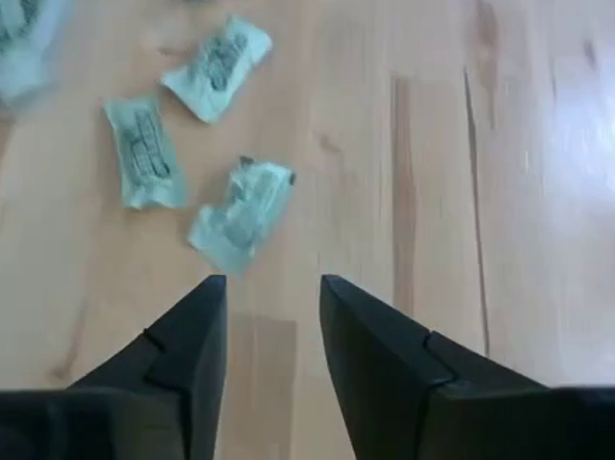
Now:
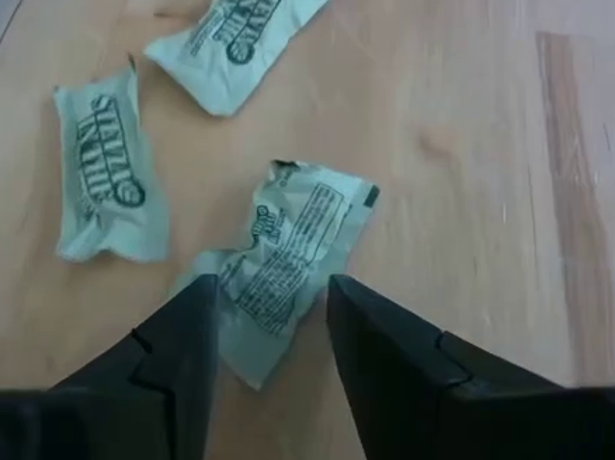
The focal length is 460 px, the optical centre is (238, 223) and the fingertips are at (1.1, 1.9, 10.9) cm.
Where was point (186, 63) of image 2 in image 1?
[187, 90]
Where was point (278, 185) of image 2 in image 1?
[243, 171]
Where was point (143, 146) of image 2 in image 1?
[165, 141]
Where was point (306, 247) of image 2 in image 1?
[259, 205]
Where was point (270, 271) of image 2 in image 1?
[241, 217]
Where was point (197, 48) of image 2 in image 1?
[193, 80]
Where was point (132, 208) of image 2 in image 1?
[164, 179]
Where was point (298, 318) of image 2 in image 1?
[255, 242]
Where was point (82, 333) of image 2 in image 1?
[135, 260]
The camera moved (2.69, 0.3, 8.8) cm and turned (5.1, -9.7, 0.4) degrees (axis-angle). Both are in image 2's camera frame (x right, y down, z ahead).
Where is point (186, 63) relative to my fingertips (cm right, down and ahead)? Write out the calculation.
Same point in image 1: (187, 90)
Lens distortion: small
Corrected for the turn = (187, 90) rotated by (-5.1, 9.7, -0.4) degrees = (265, 134)
Shift in x = 265 - 186 = 79 px
Pixels from centre = 265 - 238 = 27 px
Depth = (focal length * move right - pixels from centre * move ahead) / shift = (460 * 2.69 - 27 * 8.8) / 79 = (1237.4 - 237.6) / 79 = 999.8 / 79 = 12.7 cm
Right of the camera = (x - centre x) * depth / focal length = (186 - 238) * 12.7 / 460 = -1.4 cm
Down from the camera = (y - centre y) * depth / focal length = (63 - 223) * 12.7 / 460 = -4.4 cm
Offset = (right, down, depth) - fingertips = (-1.4, -4.4, 12.7) - (1.1, 1.9, 10.9) = (-2.5, -6.3, 1.8) cm
Between the fingers? no
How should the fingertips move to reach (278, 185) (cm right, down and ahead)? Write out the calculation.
Same point in image 1: (243, 171)
Lens distortion: small
Corrected for the turn = (243, 171) rotated by (-5.1, 9.7, -0.4) degrees = (321, 211)
Shift in x = 321 - 278 = 43 px
Pixels from centre = 321 - 238 = 83 px
Depth = (focal length * move right - pixels from centre * move ahead) / shift = (460 * 2.69 - 83 * 8.8) / 43 = (1237.4 - 730.4) / 43 = 507 / 43 = 11.8 cm
Right of the camera = (x - centre x) * depth / focal length = (278 - 238) * 11.8 / 460 = 1.0 cm
Down from the camera = (y - centre y) * depth / focal length = (185 - 223) * 11.8 / 460 = -1.0 cm
Offset = (right, down, depth) - fingertips = (1.0, -1.0, 11.8) - (1.1, 1.9, 10.9) = (-0.1, -2.9, 0.9) cm
Between the fingers? no
